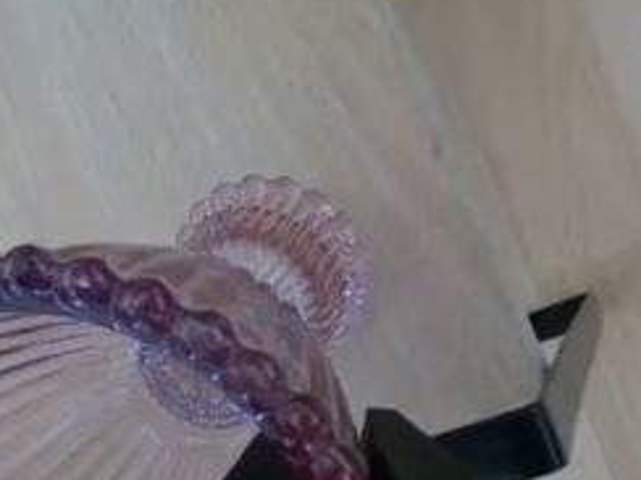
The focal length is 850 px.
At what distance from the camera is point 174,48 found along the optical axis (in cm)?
18.3

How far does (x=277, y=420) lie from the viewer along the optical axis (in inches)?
3.30

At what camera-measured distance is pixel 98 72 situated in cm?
18.9

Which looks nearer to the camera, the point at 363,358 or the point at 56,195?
the point at 363,358

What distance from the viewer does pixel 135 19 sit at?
0.186 m

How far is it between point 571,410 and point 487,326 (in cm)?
2.2

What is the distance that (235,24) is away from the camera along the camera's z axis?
17.8cm

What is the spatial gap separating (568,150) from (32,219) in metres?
0.185

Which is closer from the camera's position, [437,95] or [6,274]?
[6,274]

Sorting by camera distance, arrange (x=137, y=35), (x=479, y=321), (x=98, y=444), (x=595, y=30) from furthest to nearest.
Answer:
(x=595, y=30), (x=137, y=35), (x=479, y=321), (x=98, y=444)

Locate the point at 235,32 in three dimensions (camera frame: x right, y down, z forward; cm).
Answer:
(-1.8, -4.2, 17.8)

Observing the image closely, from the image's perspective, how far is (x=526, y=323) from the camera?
0.166m

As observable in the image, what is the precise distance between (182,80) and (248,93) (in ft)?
0.051

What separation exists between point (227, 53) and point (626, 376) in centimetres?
19.3

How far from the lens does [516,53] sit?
0.304 metres

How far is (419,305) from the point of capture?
0.554ft

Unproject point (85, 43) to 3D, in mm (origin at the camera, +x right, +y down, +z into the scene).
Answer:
(-52, -44, 190)

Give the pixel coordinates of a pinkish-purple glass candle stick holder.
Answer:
(45,452)
